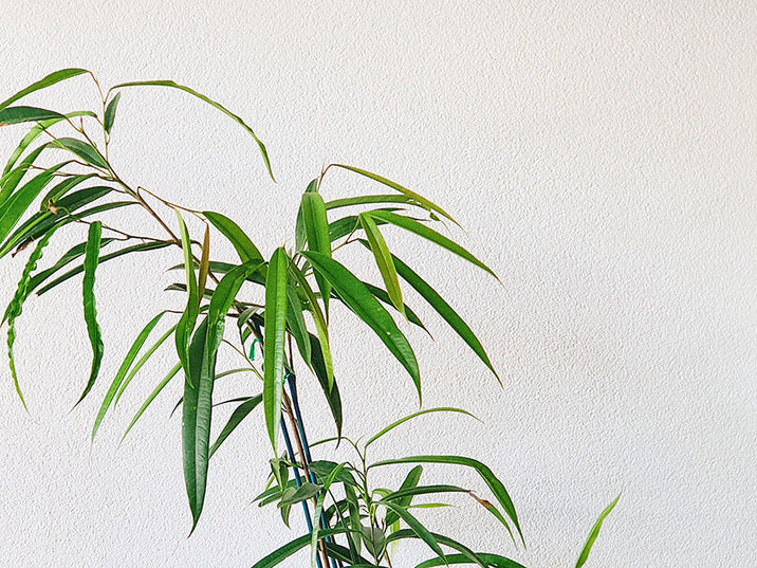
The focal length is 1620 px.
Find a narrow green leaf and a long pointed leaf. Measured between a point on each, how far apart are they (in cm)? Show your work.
Narrow green leaf: pixel (199, 416), depth ≈ 121.8 cm
Long pointed leaf: pixel (275, 341), depth ≈ 115.9 cm
Gap in the image plane ≈ 7.9 cm
Depth gap = 121.8 - 115.9 = 5.9 cm
Distance = sqrt(gap in the image plane^2 + depth gap^2) = sqrt(7.9^2 + 5.9^2) = 9.9 cm
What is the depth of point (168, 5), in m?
1.602
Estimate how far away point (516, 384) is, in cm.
161.4
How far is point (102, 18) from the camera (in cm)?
160.0
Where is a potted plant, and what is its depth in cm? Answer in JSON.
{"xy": [358, 506], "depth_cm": 139.6}
